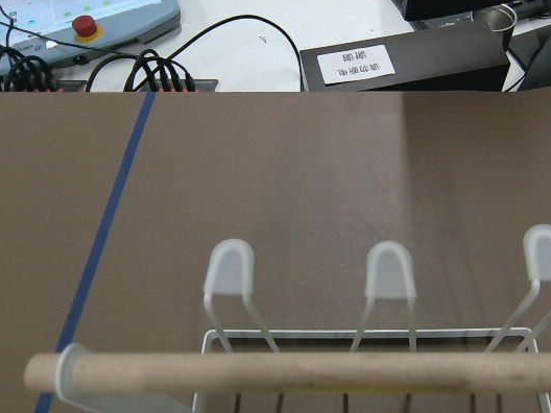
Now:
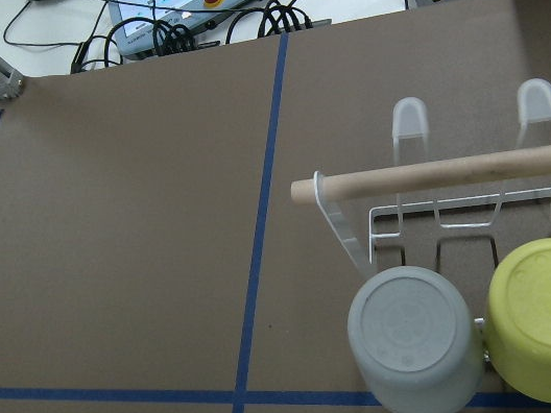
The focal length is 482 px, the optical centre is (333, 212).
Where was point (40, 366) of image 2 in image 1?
out of view
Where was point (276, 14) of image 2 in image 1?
[152, 64]
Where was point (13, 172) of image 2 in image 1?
out of view
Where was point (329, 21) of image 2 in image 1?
[214, 82]
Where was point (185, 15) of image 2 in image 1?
[49, 44]
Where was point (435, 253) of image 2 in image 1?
[276, 402]
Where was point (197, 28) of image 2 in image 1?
[63, 61]
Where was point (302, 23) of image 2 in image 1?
[182, 79]
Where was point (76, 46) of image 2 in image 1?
out of view
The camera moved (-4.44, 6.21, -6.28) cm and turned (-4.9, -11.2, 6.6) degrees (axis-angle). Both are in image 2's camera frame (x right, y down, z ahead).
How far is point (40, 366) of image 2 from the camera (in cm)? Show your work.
Match in image 1: out of view, so can't triangulate
Depth ≈ 45.3 cm
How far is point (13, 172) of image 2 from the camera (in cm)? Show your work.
Match in image 1: out of view, so can't triangulate
Depth ≈ 58.4 cm
